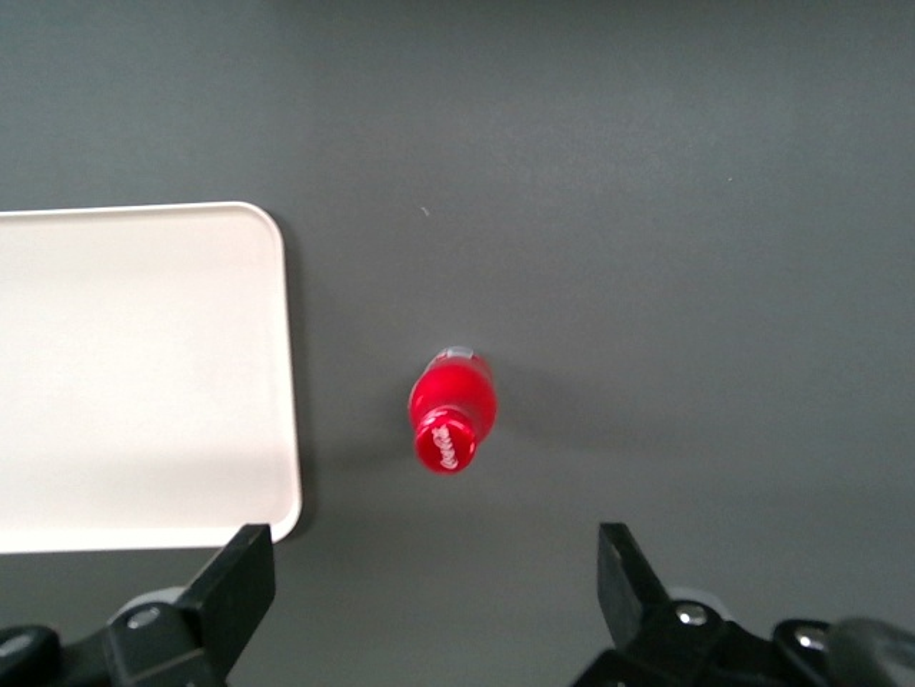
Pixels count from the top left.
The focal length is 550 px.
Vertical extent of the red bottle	0.19 m.
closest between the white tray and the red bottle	The red bottle.
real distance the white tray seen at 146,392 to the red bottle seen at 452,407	0.30 m.
